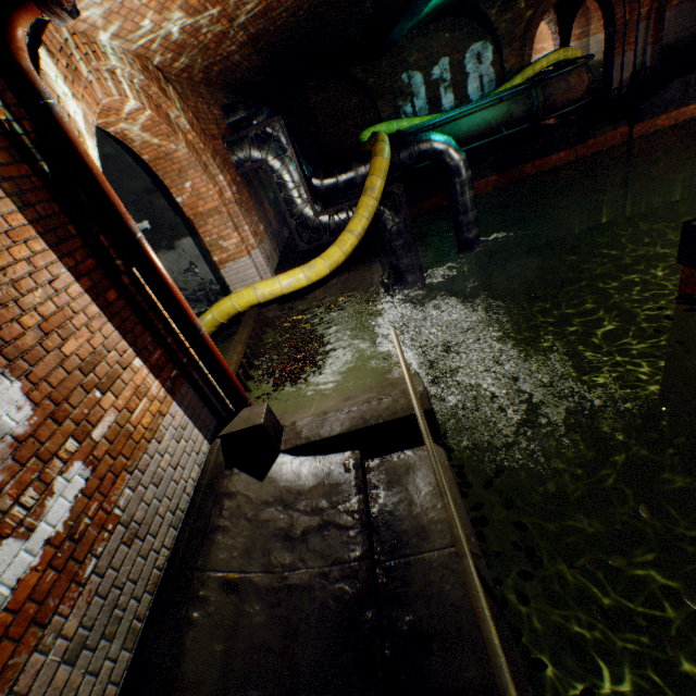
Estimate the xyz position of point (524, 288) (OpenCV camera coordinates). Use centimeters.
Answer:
(739, -248, 1455)

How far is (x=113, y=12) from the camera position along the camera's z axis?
11.5 ft

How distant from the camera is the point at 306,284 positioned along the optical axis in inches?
274

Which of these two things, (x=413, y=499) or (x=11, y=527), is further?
(x=413, y=499)

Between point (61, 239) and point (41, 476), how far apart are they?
1737 mm

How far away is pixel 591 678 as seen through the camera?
205 inches

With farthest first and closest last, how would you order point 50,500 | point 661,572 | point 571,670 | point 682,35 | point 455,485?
1. point 682,35
2. point 661,572
3. point 571,670
4. point 455,485
5. point 50,500

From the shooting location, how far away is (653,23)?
1324 centimetres

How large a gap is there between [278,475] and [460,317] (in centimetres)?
1244

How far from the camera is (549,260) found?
15.1 meters

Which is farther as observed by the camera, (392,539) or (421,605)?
(392,539)

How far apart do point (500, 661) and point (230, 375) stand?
10.8 ft

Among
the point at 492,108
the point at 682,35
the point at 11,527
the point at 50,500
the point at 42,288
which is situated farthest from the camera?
the point at 682,35

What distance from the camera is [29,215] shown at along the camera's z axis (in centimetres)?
245

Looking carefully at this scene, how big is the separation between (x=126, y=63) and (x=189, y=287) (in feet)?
14.0

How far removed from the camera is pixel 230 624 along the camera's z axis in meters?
2.53

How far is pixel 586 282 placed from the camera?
541 inches

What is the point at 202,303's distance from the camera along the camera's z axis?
8.04 m

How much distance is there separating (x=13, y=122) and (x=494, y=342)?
13080 millimetres

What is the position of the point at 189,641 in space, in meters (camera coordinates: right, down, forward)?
(-1.09, 2.02, 2.40)

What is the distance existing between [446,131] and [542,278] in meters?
7.27

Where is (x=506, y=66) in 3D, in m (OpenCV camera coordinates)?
(6.20, -11.01, 13.62)
